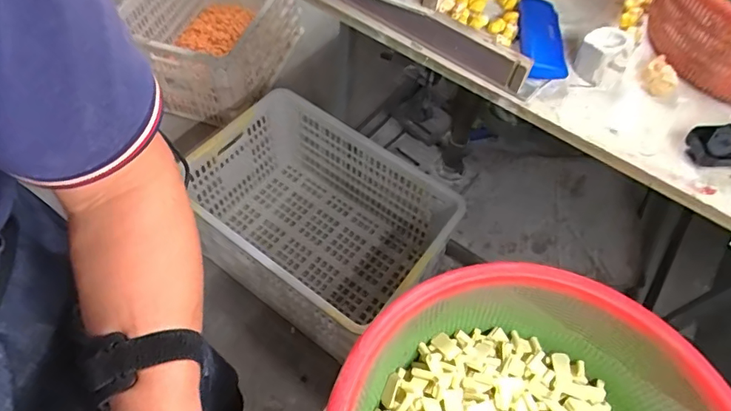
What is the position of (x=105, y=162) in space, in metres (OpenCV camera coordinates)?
(-0.153, -0.025, 0.279)

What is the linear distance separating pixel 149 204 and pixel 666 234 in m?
1.348

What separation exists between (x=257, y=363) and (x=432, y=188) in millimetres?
604

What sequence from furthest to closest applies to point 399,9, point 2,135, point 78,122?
point 399,9 > point 78,122 > point 2,135

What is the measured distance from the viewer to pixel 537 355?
617 millimetres

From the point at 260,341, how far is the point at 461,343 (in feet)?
2.354

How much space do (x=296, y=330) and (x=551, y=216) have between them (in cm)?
79.4

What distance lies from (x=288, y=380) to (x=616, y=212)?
979 millimetres

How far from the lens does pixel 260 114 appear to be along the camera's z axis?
1273mm

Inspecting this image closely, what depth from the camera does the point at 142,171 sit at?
318 millimetres

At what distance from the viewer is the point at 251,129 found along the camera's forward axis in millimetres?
1288

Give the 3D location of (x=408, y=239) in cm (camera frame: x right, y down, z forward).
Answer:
(12.2, 9.7, 136.1)

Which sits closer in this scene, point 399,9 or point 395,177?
point 399,9

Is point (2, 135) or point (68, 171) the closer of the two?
point (2, 135)

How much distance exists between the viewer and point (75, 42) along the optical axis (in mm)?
231

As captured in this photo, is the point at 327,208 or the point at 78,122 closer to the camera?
the point at 78,122

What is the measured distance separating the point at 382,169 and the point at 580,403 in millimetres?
758

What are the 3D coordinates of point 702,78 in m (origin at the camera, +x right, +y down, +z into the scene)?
(0.425, -0.160, 0.596)

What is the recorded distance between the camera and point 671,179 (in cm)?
54.0

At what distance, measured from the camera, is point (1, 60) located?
0.649 ft

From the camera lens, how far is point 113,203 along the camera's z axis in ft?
1.022

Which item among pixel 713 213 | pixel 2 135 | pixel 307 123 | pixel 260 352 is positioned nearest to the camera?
pixel 2 135

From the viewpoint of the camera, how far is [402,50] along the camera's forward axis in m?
0.678
